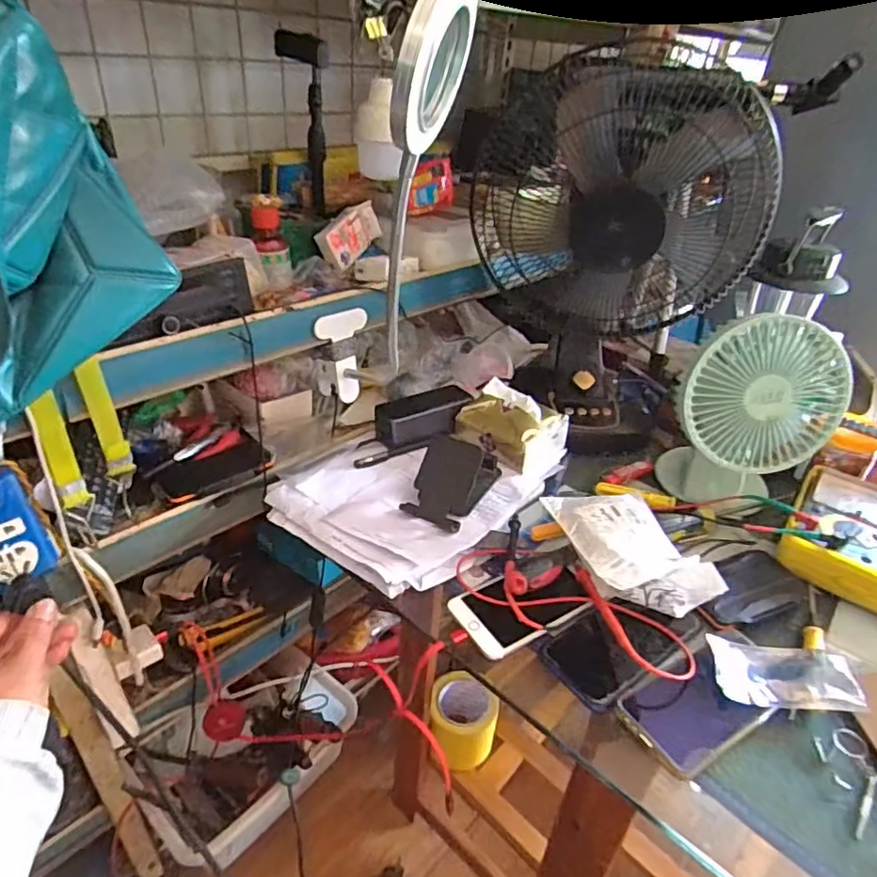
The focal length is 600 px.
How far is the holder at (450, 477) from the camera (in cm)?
67.0
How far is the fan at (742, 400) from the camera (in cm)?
67.9
